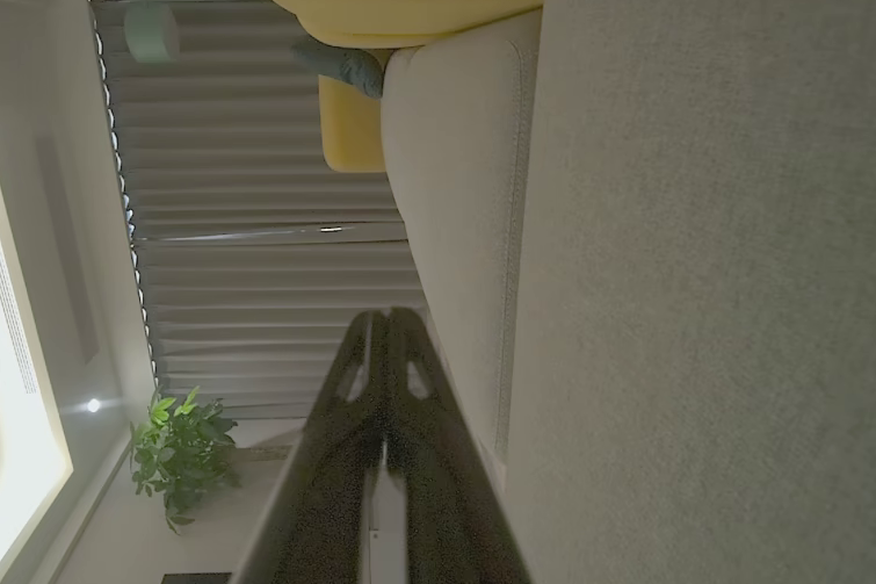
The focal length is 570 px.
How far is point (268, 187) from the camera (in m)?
3.830
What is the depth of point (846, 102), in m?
0.133
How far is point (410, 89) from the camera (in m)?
1.416
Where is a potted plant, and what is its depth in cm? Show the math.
Location: (179, 452)
Edge pixels: (148, 408), (214, 492)
Span in the image = sqrt((214 - 148)^2 + (492 - 408)^2) = 107 px
True span ≈ 69.3 cm
Depth = focal length * true span / span in the image = 570 * 69.3 / 107 = 369.2 cm
